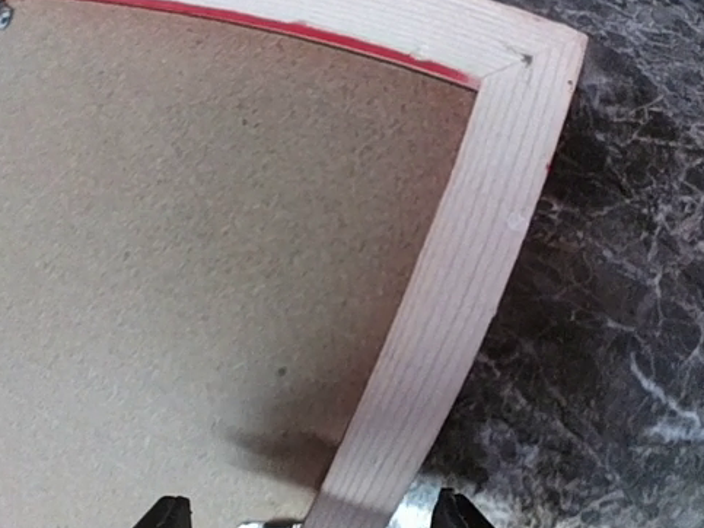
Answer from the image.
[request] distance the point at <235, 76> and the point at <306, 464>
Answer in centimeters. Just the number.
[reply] 8.6
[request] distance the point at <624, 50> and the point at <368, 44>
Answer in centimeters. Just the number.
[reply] 5.7
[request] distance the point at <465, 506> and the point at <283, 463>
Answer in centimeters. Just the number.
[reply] 4.2
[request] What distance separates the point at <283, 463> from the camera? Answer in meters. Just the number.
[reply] 0.106
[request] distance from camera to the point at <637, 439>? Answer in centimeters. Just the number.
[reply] 9.8
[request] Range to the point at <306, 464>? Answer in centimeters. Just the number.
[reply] 10.5
